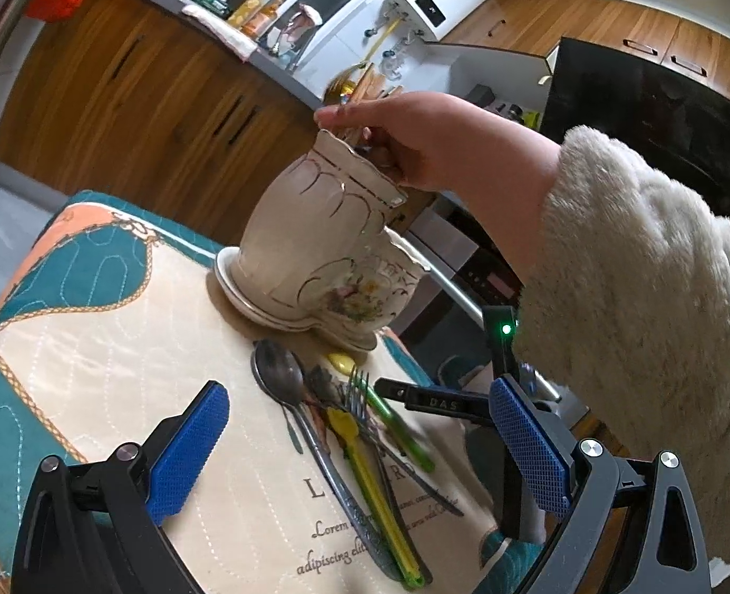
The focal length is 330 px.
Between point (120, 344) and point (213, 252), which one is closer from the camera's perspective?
point (120, 344)

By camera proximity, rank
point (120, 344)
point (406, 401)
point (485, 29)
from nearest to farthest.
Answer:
point (120, 344) < point (406, 401) < point (485, 29)

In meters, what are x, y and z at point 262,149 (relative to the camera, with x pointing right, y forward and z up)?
(-0.332, 0.946, 0.481)

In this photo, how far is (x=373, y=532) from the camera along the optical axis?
15.0 cm

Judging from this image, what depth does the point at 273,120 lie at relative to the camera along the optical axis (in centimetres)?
90.1

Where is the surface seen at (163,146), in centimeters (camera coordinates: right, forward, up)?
(-61.6, 77.5, 45.8)

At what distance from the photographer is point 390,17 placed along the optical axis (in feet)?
3.94

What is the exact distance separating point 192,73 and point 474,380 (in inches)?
42.12

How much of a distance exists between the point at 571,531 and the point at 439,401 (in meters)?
0.20

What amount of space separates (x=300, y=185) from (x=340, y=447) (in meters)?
0.18

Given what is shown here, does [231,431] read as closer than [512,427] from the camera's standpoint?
No

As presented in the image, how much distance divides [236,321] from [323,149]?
5.52 inches

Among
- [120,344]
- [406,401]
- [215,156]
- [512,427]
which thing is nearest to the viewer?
[512,427]

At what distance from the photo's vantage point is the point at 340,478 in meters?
0.17

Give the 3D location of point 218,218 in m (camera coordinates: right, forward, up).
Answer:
(-0.509, 1.027, 0.273)

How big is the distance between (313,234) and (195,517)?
0.18 metres

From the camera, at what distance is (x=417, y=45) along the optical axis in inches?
53.43

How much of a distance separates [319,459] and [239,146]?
3.277ft

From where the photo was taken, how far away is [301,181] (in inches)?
8.06

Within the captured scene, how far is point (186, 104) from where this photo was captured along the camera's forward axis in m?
0.73

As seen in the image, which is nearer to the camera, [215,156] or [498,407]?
[498,407]

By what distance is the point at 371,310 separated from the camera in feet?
0.93

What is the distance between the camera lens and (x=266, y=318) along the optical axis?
22.9cm
